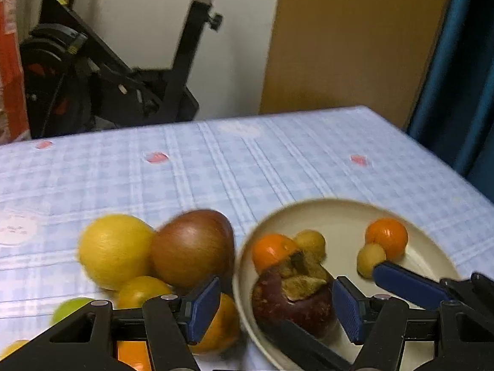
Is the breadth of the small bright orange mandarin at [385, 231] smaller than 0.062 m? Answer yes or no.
Yes

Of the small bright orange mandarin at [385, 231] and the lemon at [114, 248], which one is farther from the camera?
The small bright orange mandarin

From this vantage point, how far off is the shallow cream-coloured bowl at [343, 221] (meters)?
0.290 m

